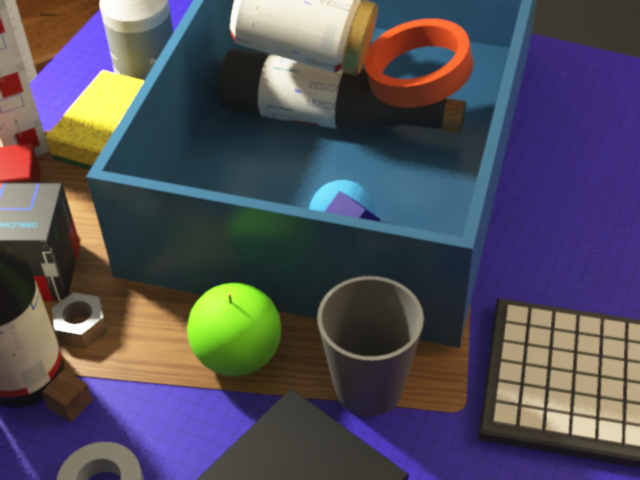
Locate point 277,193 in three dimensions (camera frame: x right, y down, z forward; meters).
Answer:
(-0.039, -0.042, 0.940)

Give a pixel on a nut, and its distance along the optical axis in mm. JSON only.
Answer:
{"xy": [74, 311], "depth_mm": 846}

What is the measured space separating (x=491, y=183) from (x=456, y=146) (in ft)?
0.52

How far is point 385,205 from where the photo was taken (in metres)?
0.93

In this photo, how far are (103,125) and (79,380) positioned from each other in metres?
0.28

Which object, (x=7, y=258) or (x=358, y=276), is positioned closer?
(x=7, y=258)

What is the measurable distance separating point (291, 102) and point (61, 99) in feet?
0.81

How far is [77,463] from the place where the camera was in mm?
742

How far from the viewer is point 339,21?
34.45 inches

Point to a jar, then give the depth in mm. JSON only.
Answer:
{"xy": [308, 30], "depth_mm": 879}

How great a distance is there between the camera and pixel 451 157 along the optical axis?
96.6 centimetres

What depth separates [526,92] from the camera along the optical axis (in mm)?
1033

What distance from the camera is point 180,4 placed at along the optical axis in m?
1.15

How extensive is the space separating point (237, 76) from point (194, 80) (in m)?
0.04

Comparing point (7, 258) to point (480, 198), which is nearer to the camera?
point (7, 258)

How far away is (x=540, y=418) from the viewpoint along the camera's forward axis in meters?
0.76

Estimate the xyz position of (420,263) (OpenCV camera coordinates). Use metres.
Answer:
(0.074, 0.017, 0.761)

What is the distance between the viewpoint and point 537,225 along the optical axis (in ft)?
2.99

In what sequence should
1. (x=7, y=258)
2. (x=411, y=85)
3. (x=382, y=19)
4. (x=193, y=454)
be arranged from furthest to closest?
1. (x=382, y=19)
2. (x=411, y=85)
3. (x=193, y=454)
4. (x=7, y=258)
